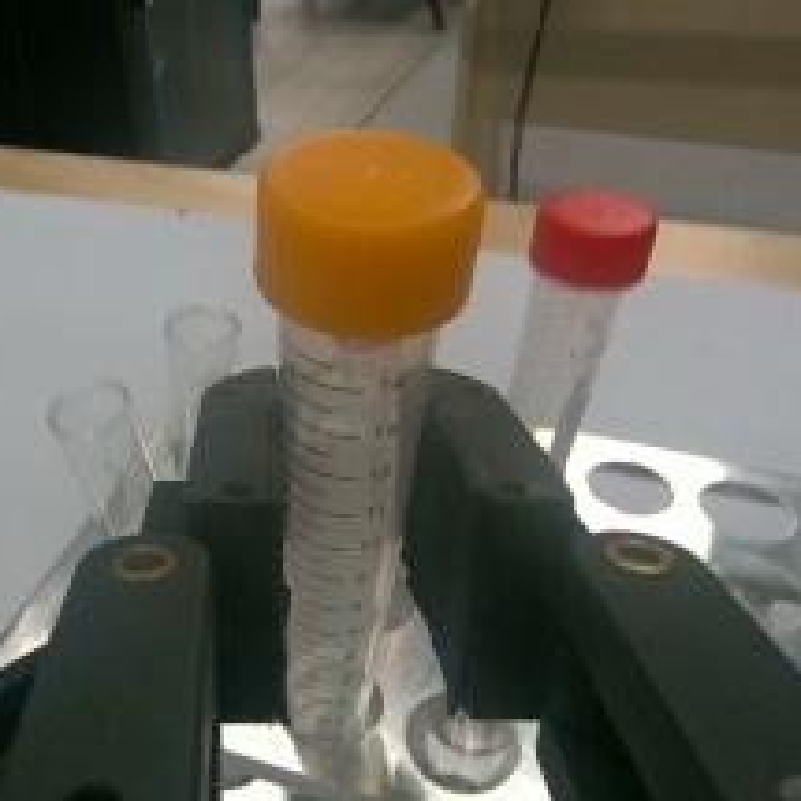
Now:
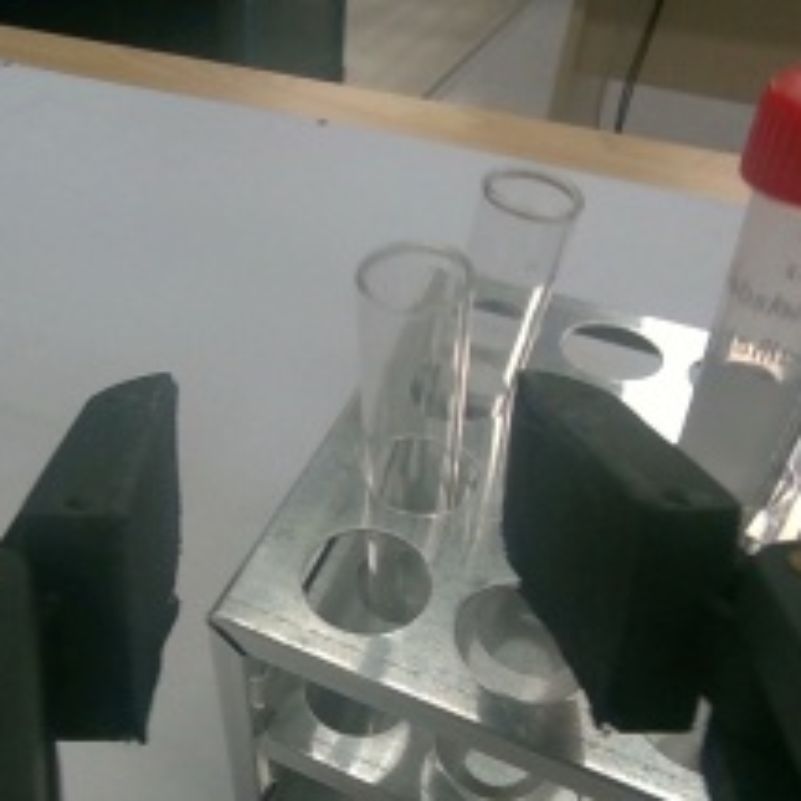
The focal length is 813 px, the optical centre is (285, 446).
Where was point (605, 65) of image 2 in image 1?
[495, 109]
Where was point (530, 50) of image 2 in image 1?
[437, 94]
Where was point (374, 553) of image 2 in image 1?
hidden
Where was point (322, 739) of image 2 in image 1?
hidden
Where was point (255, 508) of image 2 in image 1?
hidden
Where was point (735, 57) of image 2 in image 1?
[611, 94]
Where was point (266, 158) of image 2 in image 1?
[128, 251]
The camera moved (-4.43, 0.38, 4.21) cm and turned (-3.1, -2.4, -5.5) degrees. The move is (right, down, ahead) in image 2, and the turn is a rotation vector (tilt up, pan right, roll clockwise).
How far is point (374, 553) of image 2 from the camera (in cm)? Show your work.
In image 1: hidden, so can't triangulate
Depth by eye: about 12.3 cm
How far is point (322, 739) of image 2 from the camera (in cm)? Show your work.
In image 1: hidden, so can't triangulate
Depth by eye: about 13.0 cm
